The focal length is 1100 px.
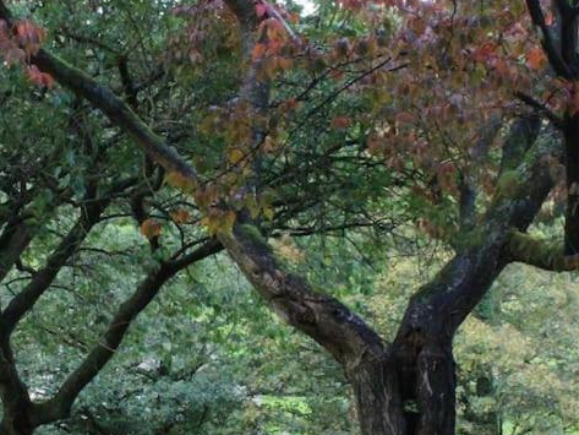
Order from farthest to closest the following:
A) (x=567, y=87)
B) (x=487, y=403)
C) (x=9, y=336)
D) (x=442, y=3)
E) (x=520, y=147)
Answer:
(x=487, y=403), (x=9, y=336), (x=520, y=147), (x=442, y=3), (x=567, y=87)

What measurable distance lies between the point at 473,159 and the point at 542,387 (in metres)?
9.65

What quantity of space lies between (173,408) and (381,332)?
4203mm

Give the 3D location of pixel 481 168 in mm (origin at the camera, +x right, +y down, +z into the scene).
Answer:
(1605, -413, 9430)

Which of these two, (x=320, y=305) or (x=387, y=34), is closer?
(x=387, y=34)

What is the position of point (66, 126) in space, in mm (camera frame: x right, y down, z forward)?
(-2136, -871, 10363)

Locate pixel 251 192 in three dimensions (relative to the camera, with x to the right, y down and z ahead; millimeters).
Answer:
(-277, -177, 7942)

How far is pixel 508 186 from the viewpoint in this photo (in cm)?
912

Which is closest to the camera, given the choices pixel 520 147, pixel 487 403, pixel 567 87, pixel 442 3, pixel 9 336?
pixel 567 87

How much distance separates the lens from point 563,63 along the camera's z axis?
21.8ft

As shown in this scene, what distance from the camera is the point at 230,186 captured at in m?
7.40

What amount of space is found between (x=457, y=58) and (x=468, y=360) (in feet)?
40.2

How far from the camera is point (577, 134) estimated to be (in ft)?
22.9

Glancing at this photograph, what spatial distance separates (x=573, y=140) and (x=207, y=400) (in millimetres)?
13756

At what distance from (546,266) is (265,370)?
38.9 feet

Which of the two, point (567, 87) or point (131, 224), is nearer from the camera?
point (567, 87)

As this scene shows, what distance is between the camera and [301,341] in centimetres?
1874

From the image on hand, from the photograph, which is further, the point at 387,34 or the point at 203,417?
the point at 203,417

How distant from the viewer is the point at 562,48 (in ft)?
22.1

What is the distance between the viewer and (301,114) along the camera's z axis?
1043 centimetres

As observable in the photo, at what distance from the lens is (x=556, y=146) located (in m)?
9.20

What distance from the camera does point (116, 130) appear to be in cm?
1132

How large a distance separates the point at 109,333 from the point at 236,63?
571 cm
